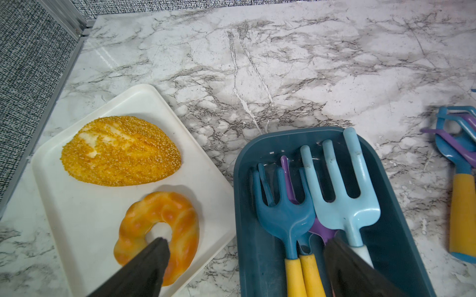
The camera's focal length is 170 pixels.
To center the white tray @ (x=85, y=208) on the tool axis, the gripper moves 229 millimeters to the left and 90 millimeters down.
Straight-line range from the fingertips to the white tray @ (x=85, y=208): 273 millimeters.
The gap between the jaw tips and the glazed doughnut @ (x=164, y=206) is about 155 millimeters.
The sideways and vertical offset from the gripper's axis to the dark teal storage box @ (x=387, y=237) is 148 millimeters to the right and 63 millimeters down.
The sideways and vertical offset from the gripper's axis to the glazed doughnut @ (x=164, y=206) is 100 millimeters to the left and 67 millimeters down.
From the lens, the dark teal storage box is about 171 millimeters away.
